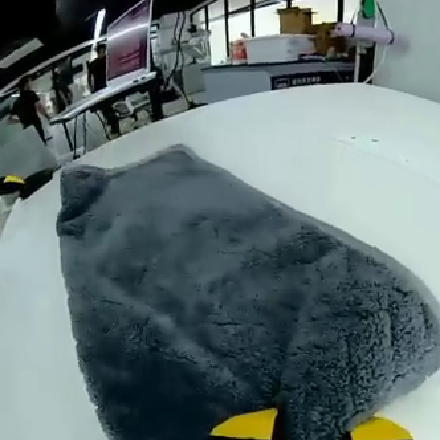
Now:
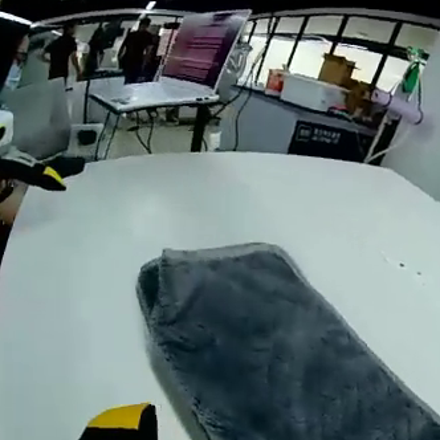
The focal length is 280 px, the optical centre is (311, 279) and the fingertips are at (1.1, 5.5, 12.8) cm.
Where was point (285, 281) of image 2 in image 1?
[184, 167]
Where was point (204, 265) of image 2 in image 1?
[110, 176]
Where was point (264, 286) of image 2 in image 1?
[162, 175]
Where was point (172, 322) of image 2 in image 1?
[69, 218]
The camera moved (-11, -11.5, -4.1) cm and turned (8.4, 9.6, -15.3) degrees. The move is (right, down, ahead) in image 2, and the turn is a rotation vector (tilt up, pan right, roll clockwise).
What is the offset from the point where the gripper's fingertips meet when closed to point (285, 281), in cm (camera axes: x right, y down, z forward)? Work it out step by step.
In image 1: (184, 167)
Lens distortion: too large to triangulate
Depth by eye ≈ 27.6 cm
Right of the camera = (x - centre x) × depth / focal length = (285 - 311) × 27.6 / 280 = -2.6 cm
Down from the camera = (y - centre y) × depth / focal length = (281 - 279) × 27.6 / 280 = 0.2 cm
Offset = (right, down, depth) - fingertips = (-2.6, 0.2, 27.6) - (1.1, 5.5, 12.8) = (-3.7, -5.3, 14.8) cm
If I closed now, would that point be between the fingertips? no
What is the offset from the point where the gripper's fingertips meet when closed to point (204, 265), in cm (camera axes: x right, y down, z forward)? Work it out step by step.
In image 1: (110, 176)
Lens distortion: too large to triangulate
Depth by eye ≈ 25.7 cm
Right of the camera ≈ -10.4 cm
Down from the camera ≈ -1.3 cm
Offset = (right, down, depth) - fingertips = (-10.4, -1.3, 25.7) - (1.1, 5.5, 12.8) = (-11.5, -6.8, 12.9) cm
If I closed now, would that point be between the fingertips? no
